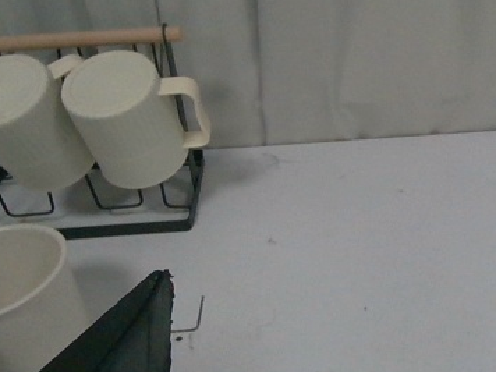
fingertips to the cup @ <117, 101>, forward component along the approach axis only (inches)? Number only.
12.3
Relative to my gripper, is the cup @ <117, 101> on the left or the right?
left
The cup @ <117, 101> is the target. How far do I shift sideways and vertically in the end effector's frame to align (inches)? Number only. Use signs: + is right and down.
-6.8, 4.4
